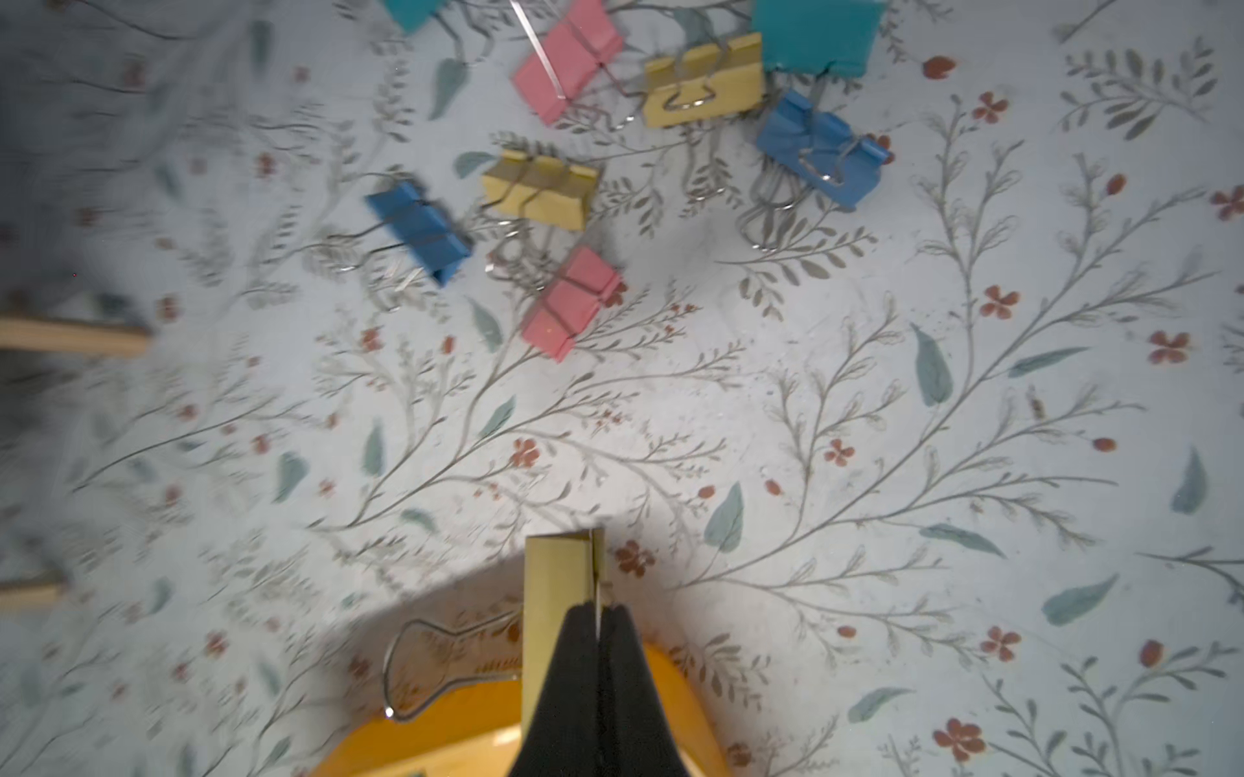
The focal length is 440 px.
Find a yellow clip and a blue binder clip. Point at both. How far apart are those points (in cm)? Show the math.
Yellow clip: pixel (727, 92), depth: about 18.5 cm
Blue binder clip: pixel (818, 36), depth: about 18.3 cm
Difference in the image plane: about 4.3 cm
Depth difference = 18.5 - 18.3 = 0.2 cm
Distance = sqrt(difference in the image plane^2 + depth difference^2) = sqrt(4.3^2 + 0.2^2) = 4.3 cm
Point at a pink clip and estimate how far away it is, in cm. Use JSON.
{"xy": [576, 63], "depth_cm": 20.4}
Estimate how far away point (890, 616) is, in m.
0.203
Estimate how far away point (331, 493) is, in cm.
25.8
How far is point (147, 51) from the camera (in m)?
0.263
